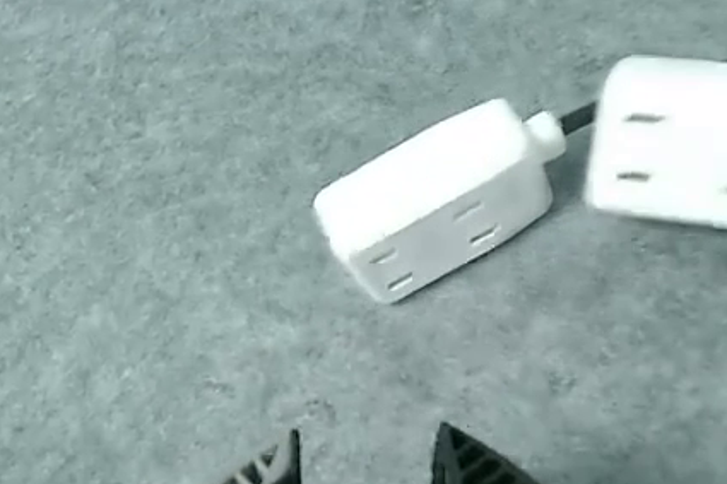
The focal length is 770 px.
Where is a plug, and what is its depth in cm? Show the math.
Position in the image: (440, 199)
Edges: (337, 257), (561, 132)
Span in the image = √((561 - 337)² + (257 - 132)²) = 257 px
Physical span ≈ 5.6 cm
Depth = focal length · physical span / span in the image = 770 · 5.6 / 257 = 16.8 cm
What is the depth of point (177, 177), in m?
0.230
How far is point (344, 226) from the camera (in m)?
0.174
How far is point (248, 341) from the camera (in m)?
0.196
